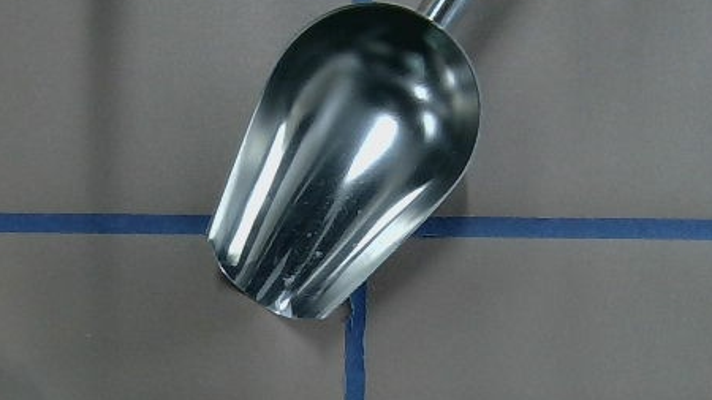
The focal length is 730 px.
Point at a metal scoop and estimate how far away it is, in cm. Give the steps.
Pixel: (358, 143)
Edge pixels: (275, 68), (470, 151)
Apparent size = sqrt((470 - 275)**2 + (151 - 68)**2) = 212 px
Actual size ~ 9.4 cm
Depth = focal length * actual size / apparent size = 730 * 9.4 / 212 = 32.4 cm
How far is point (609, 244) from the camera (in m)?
0.339
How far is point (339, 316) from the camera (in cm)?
34.5
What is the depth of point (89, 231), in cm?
35.3
